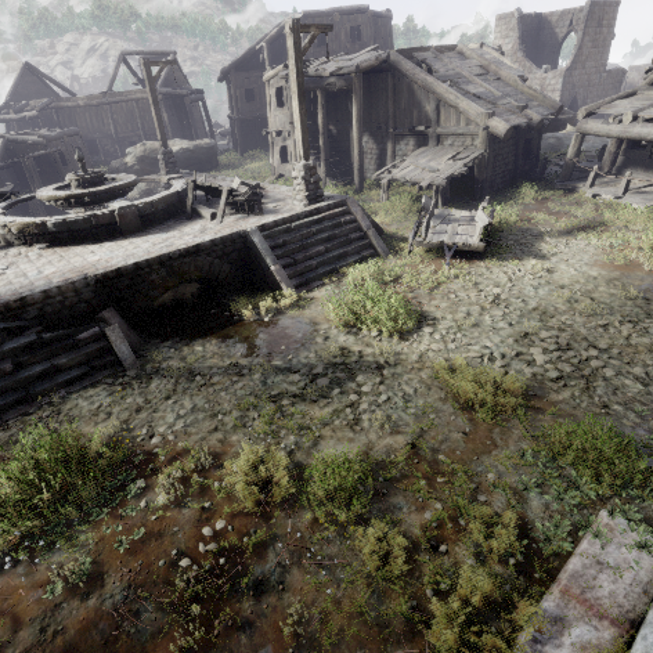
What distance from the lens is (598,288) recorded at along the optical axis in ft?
35.5

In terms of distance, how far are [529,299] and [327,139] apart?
14708 millimetres

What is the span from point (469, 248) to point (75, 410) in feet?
35.6

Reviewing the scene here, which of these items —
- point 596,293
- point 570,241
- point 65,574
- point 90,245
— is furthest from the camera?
point 570,241

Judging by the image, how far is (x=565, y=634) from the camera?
441 centimetres

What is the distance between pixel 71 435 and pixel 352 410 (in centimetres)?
446

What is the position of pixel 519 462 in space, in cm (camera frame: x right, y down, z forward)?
(262, 186, 622)

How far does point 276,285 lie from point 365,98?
14.5 m

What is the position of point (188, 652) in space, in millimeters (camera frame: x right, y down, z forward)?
(-1520, 3569, 4781)

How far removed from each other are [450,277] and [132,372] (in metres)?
8.10

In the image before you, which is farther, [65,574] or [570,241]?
[570,241]

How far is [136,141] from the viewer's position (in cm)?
3689

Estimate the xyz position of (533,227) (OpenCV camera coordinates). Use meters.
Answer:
(6.79, -3.28, 15.04)

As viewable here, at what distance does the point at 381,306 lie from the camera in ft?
32.6

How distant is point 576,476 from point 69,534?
21.7 ft

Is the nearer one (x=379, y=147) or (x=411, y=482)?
(x=411, y=482)

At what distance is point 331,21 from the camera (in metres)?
28.8

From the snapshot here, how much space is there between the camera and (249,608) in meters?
5.08

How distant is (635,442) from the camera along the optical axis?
21.3 ft

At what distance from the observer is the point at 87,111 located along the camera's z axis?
1419 inches

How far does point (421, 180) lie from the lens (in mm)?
17316

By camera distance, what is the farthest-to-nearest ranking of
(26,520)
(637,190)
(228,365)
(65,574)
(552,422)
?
(637,190) > (228,365) > (552,422) > (26,520) > (65,574)

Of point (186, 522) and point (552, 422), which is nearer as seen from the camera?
point (186, 522)
